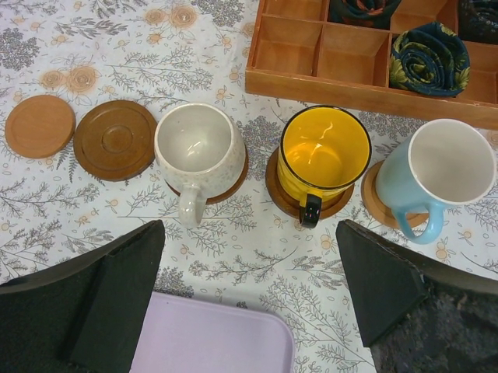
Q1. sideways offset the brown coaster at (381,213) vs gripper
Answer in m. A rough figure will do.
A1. About 0.16 m right, I think.

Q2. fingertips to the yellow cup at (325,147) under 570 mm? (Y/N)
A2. Y

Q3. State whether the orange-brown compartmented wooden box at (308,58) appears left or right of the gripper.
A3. Right, as far as I can tell.

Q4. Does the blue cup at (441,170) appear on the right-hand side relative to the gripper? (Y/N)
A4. Y

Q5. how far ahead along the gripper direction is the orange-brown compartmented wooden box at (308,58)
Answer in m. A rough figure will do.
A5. About 0.33 m along the axis.

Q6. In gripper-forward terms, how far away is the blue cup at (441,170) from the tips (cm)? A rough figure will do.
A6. 15 cm from the fingertips.

